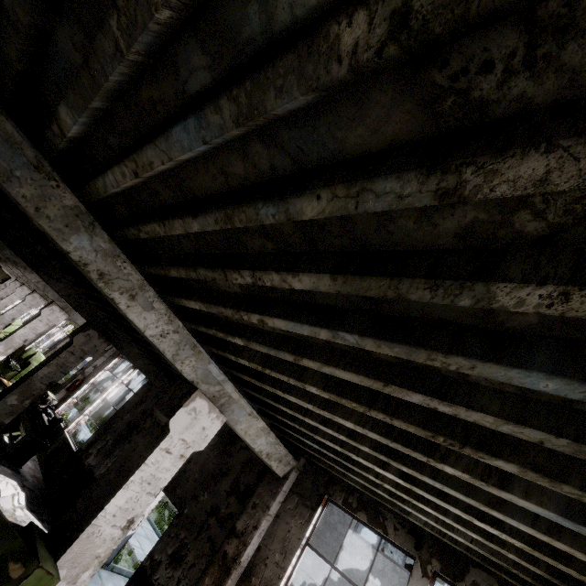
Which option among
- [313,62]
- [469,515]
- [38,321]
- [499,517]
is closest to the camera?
[313,62]

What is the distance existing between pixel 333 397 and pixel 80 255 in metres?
3.14

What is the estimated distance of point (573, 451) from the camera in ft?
5.20

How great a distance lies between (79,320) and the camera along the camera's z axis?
43.3ft

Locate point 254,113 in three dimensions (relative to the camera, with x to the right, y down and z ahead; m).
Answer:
(-0.18, -0.82, 1.34)

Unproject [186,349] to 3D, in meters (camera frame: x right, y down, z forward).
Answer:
(-1.51, 0.80, 4.14)

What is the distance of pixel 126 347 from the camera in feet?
30.0

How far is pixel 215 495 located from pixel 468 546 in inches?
196

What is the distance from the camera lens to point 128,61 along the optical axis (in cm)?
161

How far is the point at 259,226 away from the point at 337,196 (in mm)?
888

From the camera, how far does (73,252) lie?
10.4ft

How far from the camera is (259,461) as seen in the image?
22.2 feet

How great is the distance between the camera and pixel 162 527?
45.2 ft

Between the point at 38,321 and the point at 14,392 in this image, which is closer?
the point at 14,392

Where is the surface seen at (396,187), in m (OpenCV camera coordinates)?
(0.42, -0.43, 1.18)

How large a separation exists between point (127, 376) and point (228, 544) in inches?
351

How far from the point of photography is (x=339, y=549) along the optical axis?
42.6 ft

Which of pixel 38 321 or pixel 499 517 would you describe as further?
pixel 38 321

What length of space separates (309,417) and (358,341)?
2.45 metres

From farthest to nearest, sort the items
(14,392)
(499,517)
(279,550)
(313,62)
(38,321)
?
(38,321) → (14,392) → (279,550) → (499,517) → (313,62)

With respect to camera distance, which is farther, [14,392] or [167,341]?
[14,392]

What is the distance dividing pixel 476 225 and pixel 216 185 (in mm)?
1656

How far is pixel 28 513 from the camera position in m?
7.21
